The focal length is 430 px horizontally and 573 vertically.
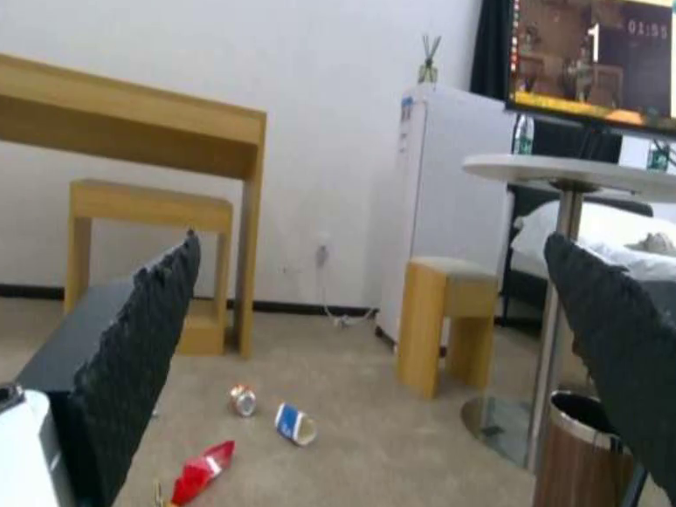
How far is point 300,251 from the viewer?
2.438 meters

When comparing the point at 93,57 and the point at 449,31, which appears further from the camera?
the point at 449,31

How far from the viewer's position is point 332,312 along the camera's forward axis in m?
2.542

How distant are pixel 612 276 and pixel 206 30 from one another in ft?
7.652

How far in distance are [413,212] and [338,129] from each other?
681 millimetres

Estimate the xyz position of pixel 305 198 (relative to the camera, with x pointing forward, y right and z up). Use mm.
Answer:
(2416, -194, 236)

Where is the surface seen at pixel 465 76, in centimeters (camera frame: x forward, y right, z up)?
(270.6, 82.4, 86.2)

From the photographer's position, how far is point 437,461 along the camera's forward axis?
128.7 cm

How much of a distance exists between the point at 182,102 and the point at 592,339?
166.0 centimetres

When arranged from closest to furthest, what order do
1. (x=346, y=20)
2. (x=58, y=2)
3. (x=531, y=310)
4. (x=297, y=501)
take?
(x=297, y=501) → (x=58, y=2) → (x=346, y=20) → (x=531, y=310)

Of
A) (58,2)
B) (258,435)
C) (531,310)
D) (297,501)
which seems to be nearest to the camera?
(297,501)

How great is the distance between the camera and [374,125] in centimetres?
251.7

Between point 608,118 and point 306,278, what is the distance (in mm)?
1659

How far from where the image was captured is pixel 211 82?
7.140ft

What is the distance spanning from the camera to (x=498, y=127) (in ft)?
6.831

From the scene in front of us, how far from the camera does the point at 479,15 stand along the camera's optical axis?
269.2 cm

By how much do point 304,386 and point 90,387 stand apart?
5.201ft

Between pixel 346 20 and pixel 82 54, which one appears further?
pixel 346 20

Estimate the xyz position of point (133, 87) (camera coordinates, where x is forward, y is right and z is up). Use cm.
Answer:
(150.8, -74.4, 45.0)

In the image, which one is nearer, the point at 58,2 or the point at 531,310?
the point at 58,2

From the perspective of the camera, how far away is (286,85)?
230.8cm

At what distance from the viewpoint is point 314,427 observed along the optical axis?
4.194ft

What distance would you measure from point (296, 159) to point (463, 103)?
0.926 metres
